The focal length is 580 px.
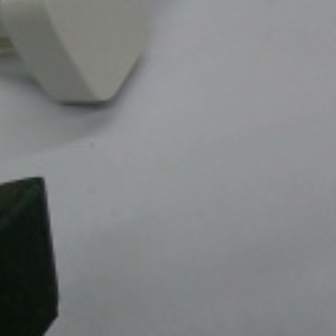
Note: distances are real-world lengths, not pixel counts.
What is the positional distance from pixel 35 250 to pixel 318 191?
9.0 centimetres

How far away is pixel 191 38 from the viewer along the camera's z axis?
0.641 feet

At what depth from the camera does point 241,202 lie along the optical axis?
15.4 centimetres

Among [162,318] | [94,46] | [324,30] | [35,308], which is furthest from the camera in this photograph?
[324,30]

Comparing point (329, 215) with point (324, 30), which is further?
point (324, 30)

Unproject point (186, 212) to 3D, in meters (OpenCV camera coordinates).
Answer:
(0.005, 0.012, 0.152)

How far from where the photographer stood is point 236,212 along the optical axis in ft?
0.498

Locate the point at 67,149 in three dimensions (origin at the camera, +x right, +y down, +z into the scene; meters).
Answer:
(-0.026, -0.005, 0.164)

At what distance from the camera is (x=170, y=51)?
19.1 centimetres

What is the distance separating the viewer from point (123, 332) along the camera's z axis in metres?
0.131

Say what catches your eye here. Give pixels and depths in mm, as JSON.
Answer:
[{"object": "plug", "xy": [72, 22], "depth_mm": 155}]

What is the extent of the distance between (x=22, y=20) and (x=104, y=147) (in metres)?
0.038

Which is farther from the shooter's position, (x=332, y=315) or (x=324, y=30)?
(x=324, y=30)

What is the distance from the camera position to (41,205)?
0.306 feet

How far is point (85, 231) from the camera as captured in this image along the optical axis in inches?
5.81

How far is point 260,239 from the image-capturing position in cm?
14.7

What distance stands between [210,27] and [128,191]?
2.92 inches

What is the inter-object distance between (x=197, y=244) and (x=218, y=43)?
7.9 centimetres
